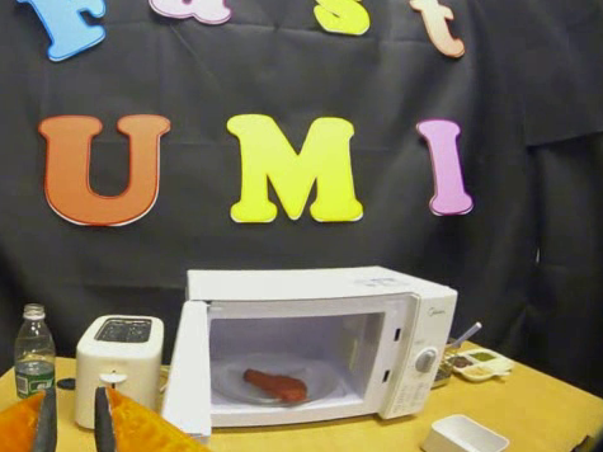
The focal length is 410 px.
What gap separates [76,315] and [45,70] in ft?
2.294

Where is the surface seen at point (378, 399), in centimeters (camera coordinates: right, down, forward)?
(15.2, 28.9, 58.2)

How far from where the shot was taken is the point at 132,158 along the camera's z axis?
2.787ft

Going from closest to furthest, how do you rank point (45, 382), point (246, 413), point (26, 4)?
point (45, 382) → point (246, 413) → point (26, 4)

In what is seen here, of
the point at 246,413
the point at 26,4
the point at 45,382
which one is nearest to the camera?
the point at 45,382

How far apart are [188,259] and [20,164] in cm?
46.3

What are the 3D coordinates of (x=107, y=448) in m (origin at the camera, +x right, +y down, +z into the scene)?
(-0.045, 0.072, 0.089)

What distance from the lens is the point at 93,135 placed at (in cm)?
81.6

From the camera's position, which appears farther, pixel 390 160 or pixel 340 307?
pixel 390 160

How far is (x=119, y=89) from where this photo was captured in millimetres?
853

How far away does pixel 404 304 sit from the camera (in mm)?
571

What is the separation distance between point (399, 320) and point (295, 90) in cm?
69.3

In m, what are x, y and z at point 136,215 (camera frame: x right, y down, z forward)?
(-0.364, -0.027, 0.845)

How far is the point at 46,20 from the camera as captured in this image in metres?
0.778

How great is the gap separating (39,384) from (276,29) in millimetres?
1056

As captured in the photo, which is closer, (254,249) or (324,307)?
(324,307)

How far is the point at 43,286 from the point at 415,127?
1.066 metres

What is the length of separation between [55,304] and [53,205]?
0.259 meters

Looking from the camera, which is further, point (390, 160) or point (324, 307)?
point (390, 160)

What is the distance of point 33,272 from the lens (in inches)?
28.70

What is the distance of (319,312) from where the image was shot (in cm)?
53.1

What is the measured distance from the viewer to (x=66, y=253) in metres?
0.775

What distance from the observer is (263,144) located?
3.149 ft
